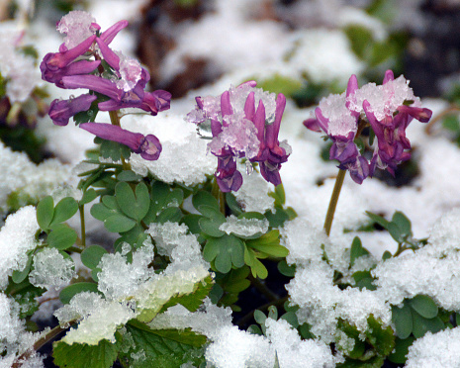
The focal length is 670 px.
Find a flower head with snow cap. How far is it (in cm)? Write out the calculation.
Position in the image: (101, 82)
Edge pixels: (57, 25), (156, 157)
Apparent size = √((156 − 57)² + (157 − 25)²) = 165 px
Physical size ≈ 4.3 cm
Distance = focal length × physical size / apparent size = 670 × 4.3 / 165 = 17.5 cm
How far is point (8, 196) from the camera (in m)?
0.217
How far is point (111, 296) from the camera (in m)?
0.178
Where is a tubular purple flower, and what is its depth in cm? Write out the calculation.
Position in the image: (127, 138)
Edge pixels: (80, 124), (160, 151)
Apparent size = √((160 − 80)² + (151 − 124)²) = 84 px
Physical size ≈ 2.2 cm
Distance = focal length × physical size / apparent size = 670 × 2.2 / 84 = 17.5 cm
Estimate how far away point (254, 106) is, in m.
0.174
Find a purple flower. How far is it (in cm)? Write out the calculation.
Position in the image: (380, 119)
Edge pixels: (332, 141), (418, 100)
Apparent size = √((418 − 332)² + (141 − 100)²) = 95 px
Physical size ≈ 2.5 cm
Distance = focal length × physical size / apparent size = 670 × 2.5 / 95 = 17.6 cm
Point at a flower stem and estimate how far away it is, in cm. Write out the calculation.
Position in the image: (333, 201)
Edge pixels: (325, 232), (341, 169)
Apparent size = √((341 − 325)² + (232 − 169)²) = 65 px
Physical size ≈ 1.9 cm
Distance = focal length × physical size / apparent size = 670 × 1.9 / 65 = 19.6 cm
